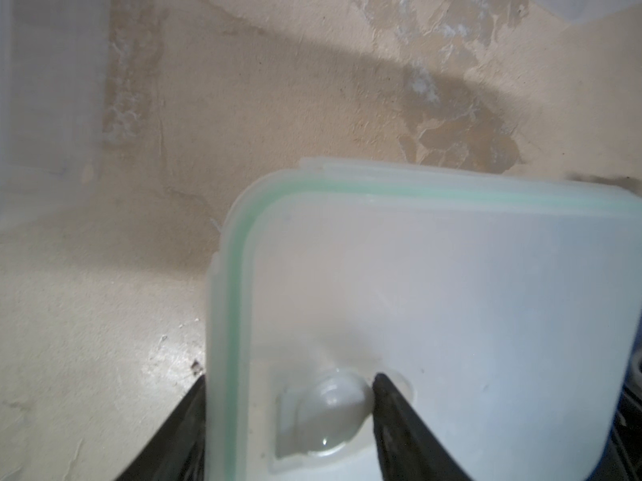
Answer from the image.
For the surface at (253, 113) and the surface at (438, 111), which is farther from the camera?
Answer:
the surface at (438, 111)
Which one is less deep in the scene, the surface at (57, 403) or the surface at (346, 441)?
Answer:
the surface at (346, 441)
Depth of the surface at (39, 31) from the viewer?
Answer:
~9.0 centimeters
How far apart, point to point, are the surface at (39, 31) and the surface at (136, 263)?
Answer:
~9.1 centimeters
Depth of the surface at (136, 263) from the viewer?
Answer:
~11.7 centimeters
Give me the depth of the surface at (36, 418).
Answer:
~11.4 centimeters
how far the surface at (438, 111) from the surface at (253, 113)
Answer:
~10.7 centimeters
